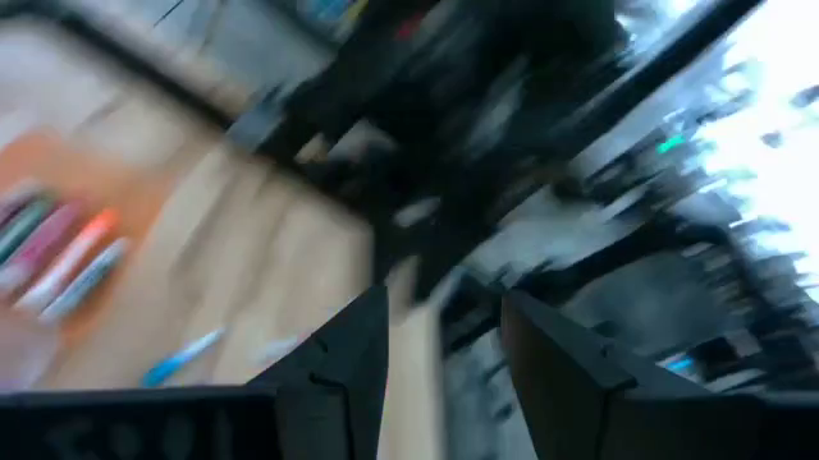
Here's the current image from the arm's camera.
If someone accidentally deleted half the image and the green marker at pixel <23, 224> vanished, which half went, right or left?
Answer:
left
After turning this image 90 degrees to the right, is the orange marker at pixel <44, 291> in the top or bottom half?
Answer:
top
